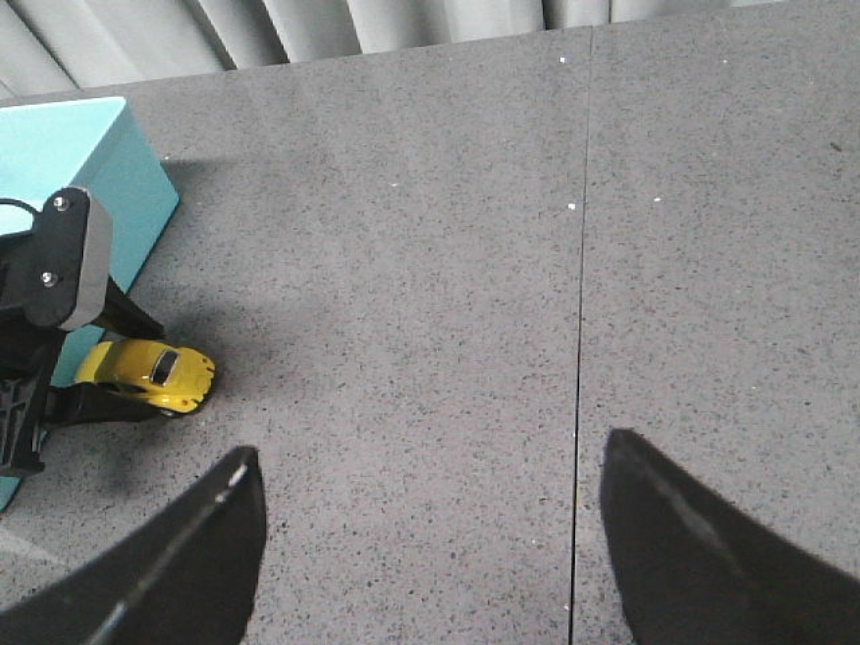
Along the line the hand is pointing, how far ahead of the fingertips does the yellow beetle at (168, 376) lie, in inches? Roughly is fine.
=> 11in
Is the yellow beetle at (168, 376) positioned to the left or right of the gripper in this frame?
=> left
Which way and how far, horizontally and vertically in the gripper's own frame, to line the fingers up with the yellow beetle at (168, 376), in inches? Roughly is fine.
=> left: 7in; down: 5in
